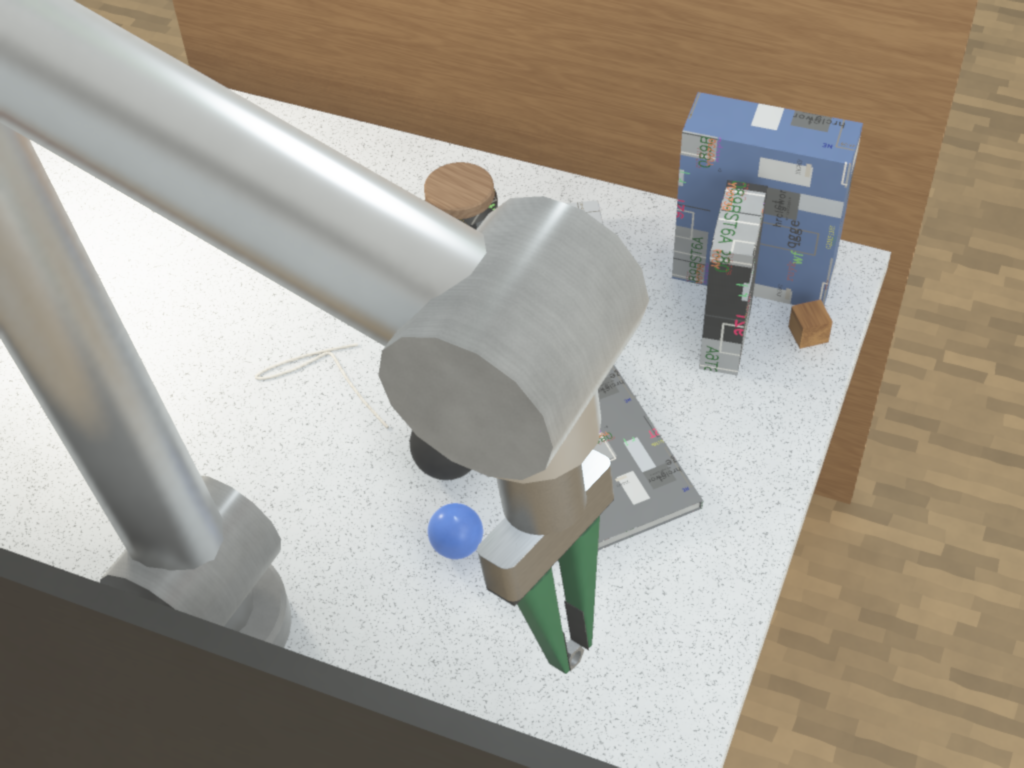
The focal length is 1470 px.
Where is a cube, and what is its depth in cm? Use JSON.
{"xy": [810, 324], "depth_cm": 140.2}
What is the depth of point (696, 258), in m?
1.45
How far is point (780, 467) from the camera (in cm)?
133.5
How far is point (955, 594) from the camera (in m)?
2.21
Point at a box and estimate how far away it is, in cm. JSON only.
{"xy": [732, 276], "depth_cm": 130.3}
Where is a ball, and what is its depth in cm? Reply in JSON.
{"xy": [455, 531], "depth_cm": 125.0}
